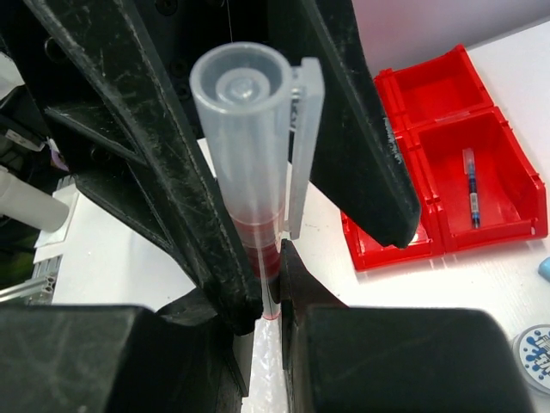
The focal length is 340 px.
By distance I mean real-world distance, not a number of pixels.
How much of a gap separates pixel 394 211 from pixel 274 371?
465mm

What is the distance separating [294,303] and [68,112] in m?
0.080

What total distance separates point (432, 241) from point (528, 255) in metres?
0.124

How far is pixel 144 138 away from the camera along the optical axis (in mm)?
63

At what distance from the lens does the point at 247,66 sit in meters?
0.063

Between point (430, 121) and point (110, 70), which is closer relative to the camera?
point (110, 70)

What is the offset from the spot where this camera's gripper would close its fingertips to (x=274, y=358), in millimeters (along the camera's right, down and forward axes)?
(-6, 202, 333)

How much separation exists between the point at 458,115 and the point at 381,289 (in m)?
0.270

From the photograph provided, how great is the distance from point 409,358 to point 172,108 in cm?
5.6

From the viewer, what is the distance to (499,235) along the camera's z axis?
425 millimetres

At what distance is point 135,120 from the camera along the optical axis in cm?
6.3

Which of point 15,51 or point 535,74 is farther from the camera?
point 535,74

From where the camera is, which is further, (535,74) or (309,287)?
(535,74)

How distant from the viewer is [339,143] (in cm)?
8.1

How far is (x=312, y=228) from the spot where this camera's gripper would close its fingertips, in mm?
421

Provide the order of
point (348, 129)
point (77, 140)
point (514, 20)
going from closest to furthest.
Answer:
point (348, 129)
point (77, 140)
point (514, 20)

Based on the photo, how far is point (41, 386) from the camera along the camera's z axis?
0.097 ft

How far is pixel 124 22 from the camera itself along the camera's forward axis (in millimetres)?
60

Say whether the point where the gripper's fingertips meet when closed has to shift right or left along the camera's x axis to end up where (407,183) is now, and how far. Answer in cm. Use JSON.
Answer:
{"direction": "right", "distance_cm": 3.3}

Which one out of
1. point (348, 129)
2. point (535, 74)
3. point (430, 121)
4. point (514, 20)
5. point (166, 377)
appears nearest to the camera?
point (166, 377)

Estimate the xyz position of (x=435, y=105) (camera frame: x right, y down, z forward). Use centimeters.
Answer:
(26.8, -17.3, 58.9)

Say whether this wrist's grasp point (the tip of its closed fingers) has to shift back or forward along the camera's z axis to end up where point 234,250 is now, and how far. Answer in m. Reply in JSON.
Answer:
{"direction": "back", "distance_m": 0.080}

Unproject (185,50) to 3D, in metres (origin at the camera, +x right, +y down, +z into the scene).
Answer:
(-0.032, -0.050, 0.110)

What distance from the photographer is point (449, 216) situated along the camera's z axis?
48.8 centimetres

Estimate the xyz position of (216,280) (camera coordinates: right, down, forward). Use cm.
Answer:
(-1.4, 1.6, 7.0)

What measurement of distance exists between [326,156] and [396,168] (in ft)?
0.070

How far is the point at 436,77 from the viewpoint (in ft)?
1.988
